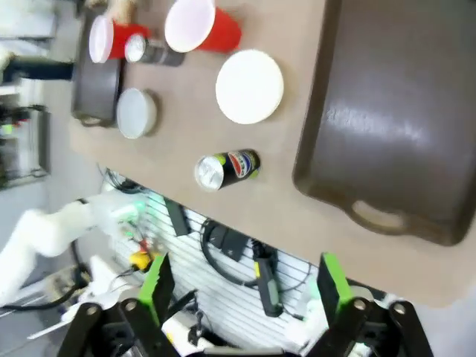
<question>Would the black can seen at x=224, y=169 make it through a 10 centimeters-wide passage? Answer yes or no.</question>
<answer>Yes.</answer>
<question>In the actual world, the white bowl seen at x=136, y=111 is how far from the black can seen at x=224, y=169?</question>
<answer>Around 30.7 centimeters.</answer>
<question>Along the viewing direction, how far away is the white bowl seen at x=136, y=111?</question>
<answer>Around 55.2 centimeters.</answer>
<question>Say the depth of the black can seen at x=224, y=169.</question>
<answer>Around 37.5 centimeters.</answer>
